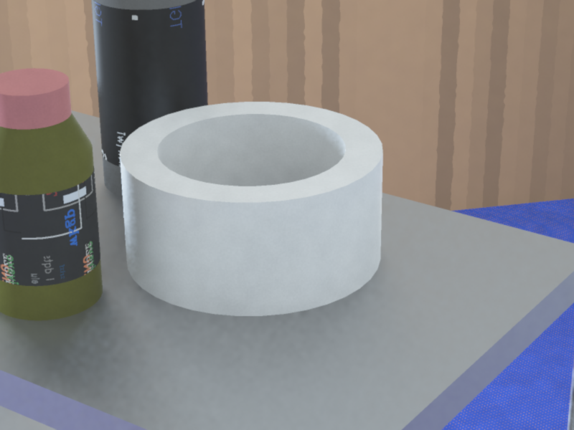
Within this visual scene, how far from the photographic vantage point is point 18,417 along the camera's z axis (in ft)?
2.76

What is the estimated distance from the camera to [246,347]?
20.46 inches

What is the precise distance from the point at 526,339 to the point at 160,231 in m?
0.15

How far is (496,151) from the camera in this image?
4181 mm

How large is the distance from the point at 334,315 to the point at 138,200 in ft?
0.29

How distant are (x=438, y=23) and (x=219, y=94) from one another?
651 mm

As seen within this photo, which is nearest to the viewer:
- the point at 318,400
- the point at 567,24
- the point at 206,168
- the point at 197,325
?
the point at 318,400

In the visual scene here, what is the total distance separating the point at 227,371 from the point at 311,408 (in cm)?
3.8

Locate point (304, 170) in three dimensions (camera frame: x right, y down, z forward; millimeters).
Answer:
(8, -19, 607)

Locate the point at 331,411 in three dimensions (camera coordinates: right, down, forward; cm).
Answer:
(1.5, 6.7, 48.1)

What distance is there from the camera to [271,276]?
1.754 ft

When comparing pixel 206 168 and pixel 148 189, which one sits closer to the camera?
pixel 148 189

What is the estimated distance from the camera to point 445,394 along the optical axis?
494 mm

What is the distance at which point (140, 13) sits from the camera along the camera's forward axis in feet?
1.97

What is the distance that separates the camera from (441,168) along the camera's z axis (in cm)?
416.7

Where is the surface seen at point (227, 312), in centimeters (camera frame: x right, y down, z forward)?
(-2.3, 3.7, 54.1)

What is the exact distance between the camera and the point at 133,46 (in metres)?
0.61

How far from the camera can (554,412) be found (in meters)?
3.24

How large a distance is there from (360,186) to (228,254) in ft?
0.19

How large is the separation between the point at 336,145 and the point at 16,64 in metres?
3.28

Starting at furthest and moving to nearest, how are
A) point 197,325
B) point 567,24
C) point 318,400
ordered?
point 567,24 > point 197,325 > point 318,400

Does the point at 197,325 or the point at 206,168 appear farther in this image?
the point at 206,168
